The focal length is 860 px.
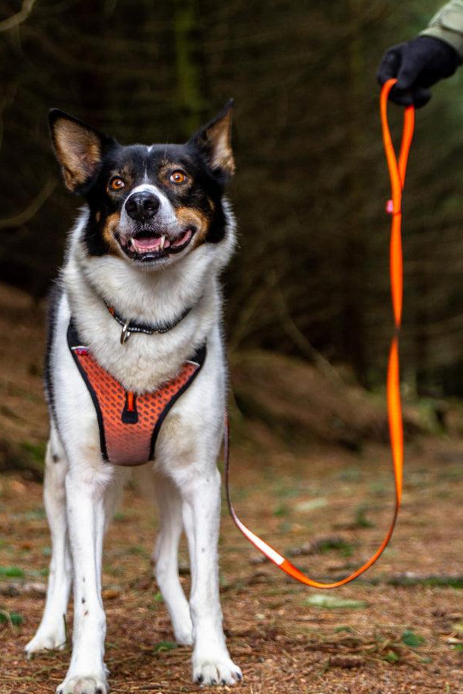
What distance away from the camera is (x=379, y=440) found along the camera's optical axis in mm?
15281

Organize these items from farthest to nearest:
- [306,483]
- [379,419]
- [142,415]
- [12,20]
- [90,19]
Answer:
[379,419] > [90,19] > [306,483] > [12,20] > [142,415]

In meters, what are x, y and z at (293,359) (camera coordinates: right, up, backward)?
(1.35, -0.27, -18.79)

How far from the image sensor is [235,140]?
33.1ft

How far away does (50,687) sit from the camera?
3.21m

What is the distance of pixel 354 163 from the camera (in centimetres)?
1583

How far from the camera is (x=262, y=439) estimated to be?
42.1 ft

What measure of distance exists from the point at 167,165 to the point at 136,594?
7.66 feet

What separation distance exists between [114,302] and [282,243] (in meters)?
11.1

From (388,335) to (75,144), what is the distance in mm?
18988

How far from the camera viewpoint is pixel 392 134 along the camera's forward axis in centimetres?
2010

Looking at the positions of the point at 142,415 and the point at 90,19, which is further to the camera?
the point at 90,19

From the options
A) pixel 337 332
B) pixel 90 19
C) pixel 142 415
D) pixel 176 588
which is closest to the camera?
pixel 142 415

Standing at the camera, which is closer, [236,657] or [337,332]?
[236,657]

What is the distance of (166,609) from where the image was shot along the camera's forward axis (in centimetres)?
435

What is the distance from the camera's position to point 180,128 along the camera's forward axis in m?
10.7

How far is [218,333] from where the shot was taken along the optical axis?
12.3ft

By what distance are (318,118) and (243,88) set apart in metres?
2.35

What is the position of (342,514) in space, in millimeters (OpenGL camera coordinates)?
(965, -1460, -7482)

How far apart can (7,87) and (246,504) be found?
636 centimetres

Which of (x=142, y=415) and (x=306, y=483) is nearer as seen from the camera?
(x=142, y=415)

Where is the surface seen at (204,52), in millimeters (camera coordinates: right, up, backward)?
(-338, 3737, -10909)

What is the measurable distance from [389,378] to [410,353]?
21.0 m
